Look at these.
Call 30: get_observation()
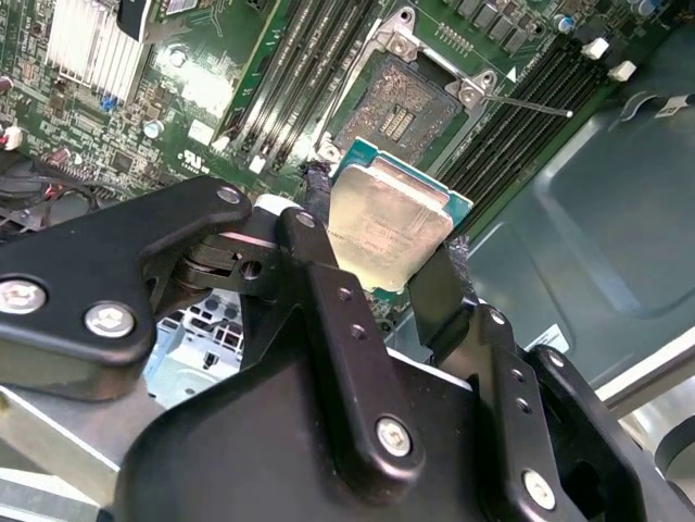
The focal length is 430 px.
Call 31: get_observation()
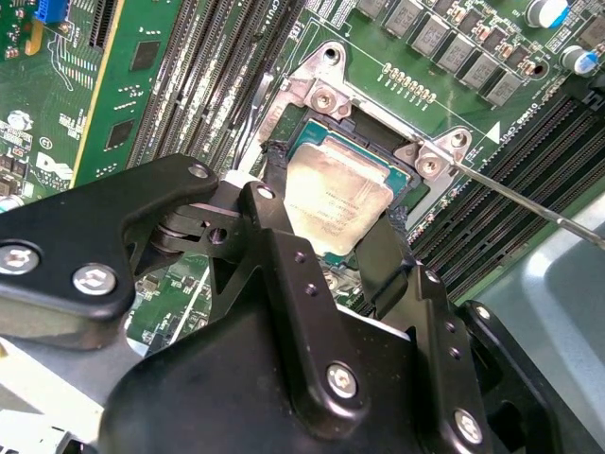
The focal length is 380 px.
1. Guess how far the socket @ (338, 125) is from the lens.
Estimated at 136 millimetres.
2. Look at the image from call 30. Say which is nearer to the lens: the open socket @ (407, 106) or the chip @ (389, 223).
That would be the chip.
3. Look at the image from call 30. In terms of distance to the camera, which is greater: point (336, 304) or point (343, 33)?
Probably point (343, 33).
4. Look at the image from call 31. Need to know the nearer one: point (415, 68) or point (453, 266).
Point (415, 68), it seems.
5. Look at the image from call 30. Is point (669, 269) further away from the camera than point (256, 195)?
no
